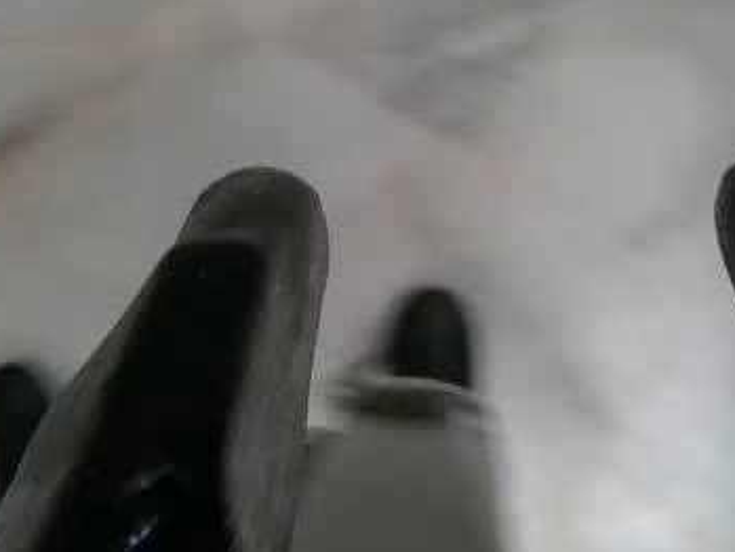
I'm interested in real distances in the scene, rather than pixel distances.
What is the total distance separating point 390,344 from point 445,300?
5.1 cm

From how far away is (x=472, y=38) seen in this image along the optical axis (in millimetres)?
621

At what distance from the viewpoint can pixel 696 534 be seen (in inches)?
23.67

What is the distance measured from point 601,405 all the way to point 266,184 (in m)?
0.546

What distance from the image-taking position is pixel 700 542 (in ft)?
1.972

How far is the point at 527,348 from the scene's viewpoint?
610mm

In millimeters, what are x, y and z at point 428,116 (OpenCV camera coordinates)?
(46, -119, 624)

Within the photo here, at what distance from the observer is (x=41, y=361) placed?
66.4 centimetres

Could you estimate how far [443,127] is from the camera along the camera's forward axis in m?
0.622

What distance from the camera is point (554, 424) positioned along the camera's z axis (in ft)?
1.996

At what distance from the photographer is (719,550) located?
0.600 metres

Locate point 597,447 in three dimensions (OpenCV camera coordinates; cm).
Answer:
(16.2, 12.0, 60.5)

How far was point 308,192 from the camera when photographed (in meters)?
0.105

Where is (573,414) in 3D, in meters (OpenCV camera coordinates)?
(0.147, 0.097, 0.607)

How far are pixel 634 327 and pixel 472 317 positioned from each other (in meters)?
0.116
